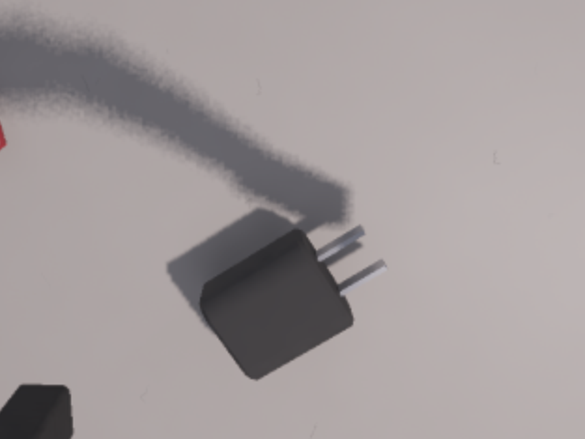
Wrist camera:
[request] The plug near column 281, row 301 — depth, in m? Format: JSON
[reply] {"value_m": 0.180}
[request] Can you tell how far the spot at pixel column 470, row 159 is from the camera, in m? Format: JSON
[reply] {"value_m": 0.195}
[request] distance camera the spot at pixel column 150, row 195
Measure in m. Format: JSON
[reply] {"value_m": 0.194}
[request] The spot at pixel column 309, row 383 to the spot at pixel column 139, row 71, how far, in m? Format: JSON
[reply] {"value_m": 0.113}
[request] Between the plug near column 281, row 301 and the spot at pixel column 150, row 195, how far is it, in m? Format: JSON
[reply] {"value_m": 0.052}
[request] Next, the distance between the spot at pixel column 406, row 363 and the spot at pixel column 470, row 159. Measure in m. Format: JSON
[reply] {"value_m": 0.069}
